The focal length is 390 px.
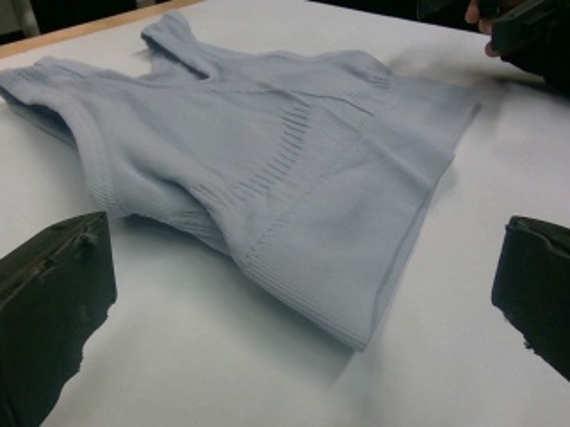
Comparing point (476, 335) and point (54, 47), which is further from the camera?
point (54, 47)

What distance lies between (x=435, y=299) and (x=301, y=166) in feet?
0.314

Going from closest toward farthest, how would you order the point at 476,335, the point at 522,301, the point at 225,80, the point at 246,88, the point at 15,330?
the point at 15,330 → the point at 522,301 → the point at 476,335 → the point at 246,88 → the point at 225,80

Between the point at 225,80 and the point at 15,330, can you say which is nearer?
the point at 15,330

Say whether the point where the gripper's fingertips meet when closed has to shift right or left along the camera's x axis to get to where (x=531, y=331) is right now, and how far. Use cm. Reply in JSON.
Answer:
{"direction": "right", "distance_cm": 4.6}

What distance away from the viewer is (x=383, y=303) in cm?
18.1

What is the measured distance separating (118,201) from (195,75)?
0.656 ft

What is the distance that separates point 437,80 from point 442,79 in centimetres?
2.9

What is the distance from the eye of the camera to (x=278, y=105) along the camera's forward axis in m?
0.253

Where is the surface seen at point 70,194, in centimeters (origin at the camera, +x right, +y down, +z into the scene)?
(-12.8, -1.1, 22.5)

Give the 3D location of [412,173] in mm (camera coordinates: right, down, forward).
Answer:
(79, -25, 244)

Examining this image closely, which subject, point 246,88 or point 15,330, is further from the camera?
point 246,88

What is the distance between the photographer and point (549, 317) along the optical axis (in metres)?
0.076

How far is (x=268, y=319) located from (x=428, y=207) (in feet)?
0.418

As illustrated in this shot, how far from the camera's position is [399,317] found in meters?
0.178

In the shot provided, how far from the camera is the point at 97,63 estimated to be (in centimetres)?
37.8

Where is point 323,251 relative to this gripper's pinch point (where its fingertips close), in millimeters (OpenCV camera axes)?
(13, 10, 66)

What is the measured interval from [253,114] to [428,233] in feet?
0.418

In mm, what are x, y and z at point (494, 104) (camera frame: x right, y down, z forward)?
(193, -101, 364)

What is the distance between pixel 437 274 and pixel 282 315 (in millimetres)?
84

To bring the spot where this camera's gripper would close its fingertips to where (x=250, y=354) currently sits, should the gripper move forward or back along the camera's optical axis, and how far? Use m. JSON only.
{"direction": "forward", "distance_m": 0.044}

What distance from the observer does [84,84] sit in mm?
251

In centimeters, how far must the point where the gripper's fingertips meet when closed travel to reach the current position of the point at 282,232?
6.1

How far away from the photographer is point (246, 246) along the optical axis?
0.165m

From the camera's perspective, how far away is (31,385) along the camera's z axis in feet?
0.200

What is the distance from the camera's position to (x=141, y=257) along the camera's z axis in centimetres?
19.3

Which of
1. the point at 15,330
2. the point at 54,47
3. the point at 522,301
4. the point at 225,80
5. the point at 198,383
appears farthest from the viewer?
the point at 54,47
